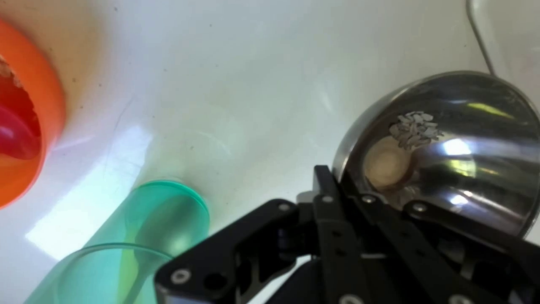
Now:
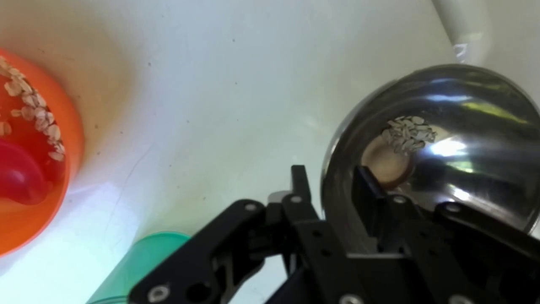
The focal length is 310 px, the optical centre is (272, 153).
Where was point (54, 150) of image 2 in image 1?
[36, 106]
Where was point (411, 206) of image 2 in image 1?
on the gripper
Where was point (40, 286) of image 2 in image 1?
[54, 231]
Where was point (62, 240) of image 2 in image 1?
[64, 190]
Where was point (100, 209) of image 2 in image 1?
[94, 161]
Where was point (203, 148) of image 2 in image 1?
[185, 97]
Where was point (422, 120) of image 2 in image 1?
moved
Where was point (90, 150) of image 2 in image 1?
[72, 104]
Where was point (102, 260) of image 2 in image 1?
[105, 206]
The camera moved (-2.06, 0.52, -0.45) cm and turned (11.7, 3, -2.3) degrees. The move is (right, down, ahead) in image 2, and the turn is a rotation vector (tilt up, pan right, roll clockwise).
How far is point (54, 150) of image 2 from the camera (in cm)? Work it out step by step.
In image 1: (36, 106)
Lens distortion: small
Corrected for the turn = (36, 106) rotated by (-11.7, -3, 2.3) degrees = (14, 159)
Disparity in x = 14 - 54 = -40 px
Pixels from centre = 14 - 272 = -258 px
Depth = (focal length · move right - pixels from centre · move ahead) / disparity = (310 · (-2.06) - (-258) · (-0.45)) / (-40) = (-638.6 - 116.1) / (-40) = -754.7 / (-40) = 18.9 cm
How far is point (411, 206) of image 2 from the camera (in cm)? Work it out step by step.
In image 1: it moves with the camera, so can't triangulate
Estimated depth ≈ 12.4 cm
